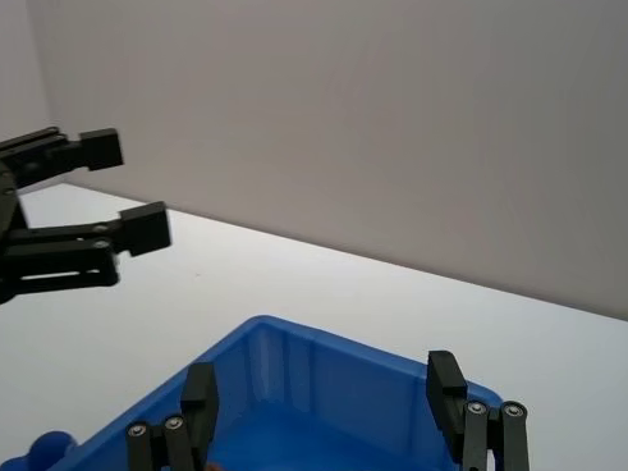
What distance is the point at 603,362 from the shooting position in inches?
16.81

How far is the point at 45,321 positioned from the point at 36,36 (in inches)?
20.68

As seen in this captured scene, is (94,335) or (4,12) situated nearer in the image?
(94,335)

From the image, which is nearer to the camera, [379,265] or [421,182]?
[421,182]

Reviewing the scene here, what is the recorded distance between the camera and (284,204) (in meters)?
0.659

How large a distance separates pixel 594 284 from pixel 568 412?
0.167m

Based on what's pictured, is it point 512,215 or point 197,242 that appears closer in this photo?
point 512,215

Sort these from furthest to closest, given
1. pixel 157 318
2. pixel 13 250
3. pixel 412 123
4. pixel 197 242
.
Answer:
pixel 197 242
pixel 412 123
pixel 157 318
pixel 13 250

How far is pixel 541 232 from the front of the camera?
1.652 ft

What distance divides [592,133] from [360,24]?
24.7 cm

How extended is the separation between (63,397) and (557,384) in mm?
400

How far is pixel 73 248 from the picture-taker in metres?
0.185

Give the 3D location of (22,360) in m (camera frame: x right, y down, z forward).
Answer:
(-0.261, 0.112, 0.442)

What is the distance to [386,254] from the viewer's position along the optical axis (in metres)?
0.605

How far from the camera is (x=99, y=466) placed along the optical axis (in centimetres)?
25.8

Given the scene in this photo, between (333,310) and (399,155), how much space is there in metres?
0.184

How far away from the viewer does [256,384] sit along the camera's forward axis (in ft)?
1.222

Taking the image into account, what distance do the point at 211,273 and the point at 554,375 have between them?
1.195ft

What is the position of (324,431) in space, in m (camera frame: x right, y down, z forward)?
(0.007, 0.139, 0.355)

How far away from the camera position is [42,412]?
1.275 feet

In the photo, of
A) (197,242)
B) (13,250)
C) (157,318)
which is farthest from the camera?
(197,242)

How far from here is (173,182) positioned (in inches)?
29.49

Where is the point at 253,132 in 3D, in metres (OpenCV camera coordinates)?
(-0.076, -0.130, 0.639)
